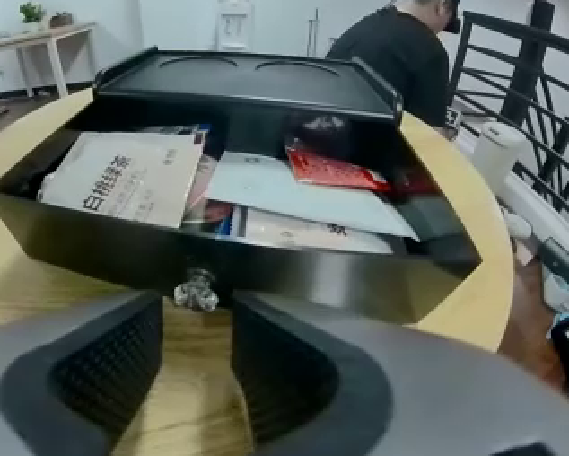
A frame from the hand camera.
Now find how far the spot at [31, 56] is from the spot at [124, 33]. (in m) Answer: 1.11
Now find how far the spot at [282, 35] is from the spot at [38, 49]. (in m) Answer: 2.60
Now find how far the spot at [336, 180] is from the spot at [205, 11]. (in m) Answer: 2.72
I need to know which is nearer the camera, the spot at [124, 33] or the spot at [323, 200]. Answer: spot at [323, 200]
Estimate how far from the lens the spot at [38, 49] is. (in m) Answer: 1.57
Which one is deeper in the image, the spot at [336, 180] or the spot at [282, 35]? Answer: spot at [282, 35]
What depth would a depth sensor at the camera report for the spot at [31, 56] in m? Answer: 1.59
